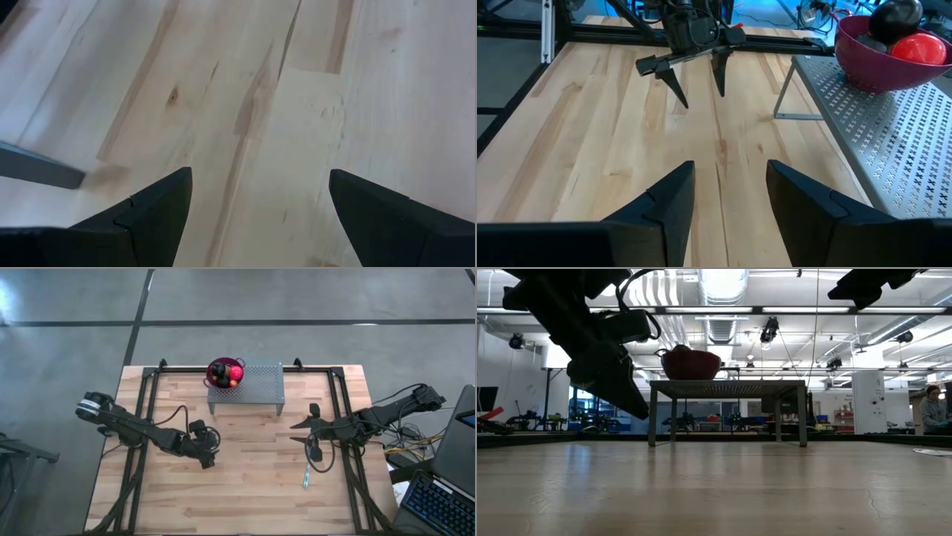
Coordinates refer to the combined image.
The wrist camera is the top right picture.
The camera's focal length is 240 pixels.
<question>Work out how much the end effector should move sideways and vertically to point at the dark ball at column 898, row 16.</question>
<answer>Right: 9.2 inches and up: 3.6 inches</answer>
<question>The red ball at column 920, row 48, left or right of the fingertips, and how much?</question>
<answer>Right: 9.4 inches</answer>
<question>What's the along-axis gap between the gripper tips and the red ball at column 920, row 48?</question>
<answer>8.2 inches</answer>
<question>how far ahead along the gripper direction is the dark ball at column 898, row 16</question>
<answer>9.9 inches</answer>
